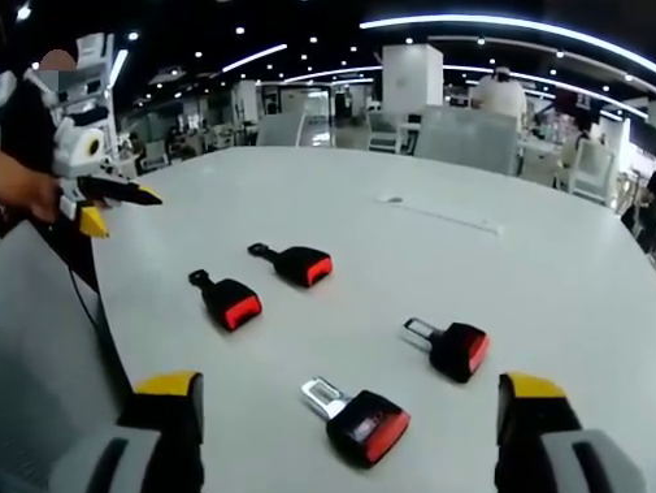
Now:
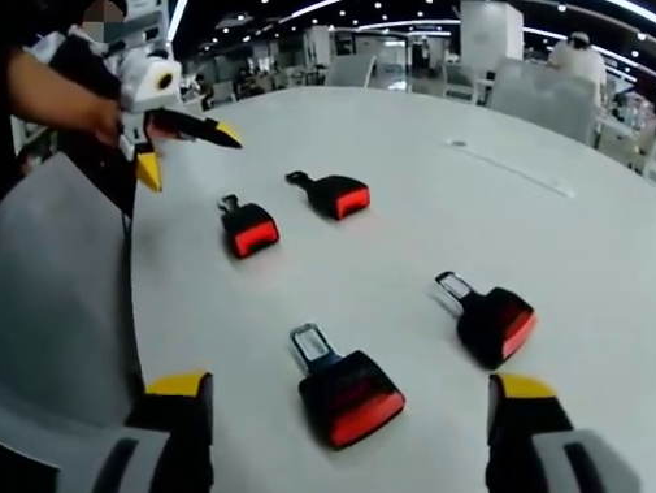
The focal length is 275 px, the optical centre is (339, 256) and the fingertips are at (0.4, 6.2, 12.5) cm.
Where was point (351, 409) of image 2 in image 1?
[374, 432]
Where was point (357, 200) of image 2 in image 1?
[322, 269]
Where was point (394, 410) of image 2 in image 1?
[403, 427]
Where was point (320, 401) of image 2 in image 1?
[345, 434]
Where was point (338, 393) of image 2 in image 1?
[359, 424]
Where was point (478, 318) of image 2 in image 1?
[444, 348]
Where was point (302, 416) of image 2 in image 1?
[332, 449]
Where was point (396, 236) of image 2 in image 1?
[360, 294]
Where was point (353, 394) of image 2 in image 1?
[371, 422]
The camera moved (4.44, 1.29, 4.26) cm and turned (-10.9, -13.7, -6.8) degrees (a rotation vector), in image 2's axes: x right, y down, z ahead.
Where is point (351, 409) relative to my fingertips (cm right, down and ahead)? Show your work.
Same point in image 1: (374, 432)
Lens distortion: large, but it mostly cancels out here
With the camera's turn undone = (374, 432) rotated by (10.9, 13.7, 6.8) degrees = (420, 378)
Disparity in x = 420 − 351 = 69 px
Pixels from centre = 420 − 339 = 81 px
Depth = (focal length × move right − pixels from centre × move ahead) ÷ disparity = (275 × 4.44 − 81 × 4.26) ÷ 69 = (1221 − 345.06) ÷ 69 = 875.94 ÷ 69 = 12.7 cm
Right of the camera ≈ 0.6 cm
Down from the camera ≈ 7.9 cm
From the fingertips = (right, down, depth) − fingertips = (0.6, 7.9, 12.7) − (0.4, 6.2, 12.5) = (0.2, 1.7, 0.2) cm
Between the fingers? maybe
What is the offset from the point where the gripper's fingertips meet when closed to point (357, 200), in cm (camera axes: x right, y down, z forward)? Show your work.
Same point in image 1: (322, 269)
Lens distortion: small
With the camera's turn undone = (322, 269) rotated by (10.9, 13.7, 6.8) degrees = (390, 218)
Disparity in x = 390 − 357 = 33 px
Pixels from centre = 390 − 339 = 51 px
Depth = (focal length × move right − pixels from centre × move ahead) ÷ disparity = (275 × 4.44 − 51 × 4.26) ÷ 33 = (1221 − 217.26) ÷ 33 = 1003.74 ÷ 33 = 30.4 cm
Right of the camera = (x − centre x) × depth ÷ focal length = (357 − 339) × 30.4 ÷ 275 = 2.0 cm
Down from the camera = (y − centre y) × depth ÷ focal length = (200 − 256) × 30.4 ÷ 275 = -6.2 cm
From the fingertips = (right, down, depth) − fingertips = (2.0, -6.2, 30.4) − (0.4, 6.2, 12.5) = (1.6, -12.4, 17.9) cm
Between the fingers? no
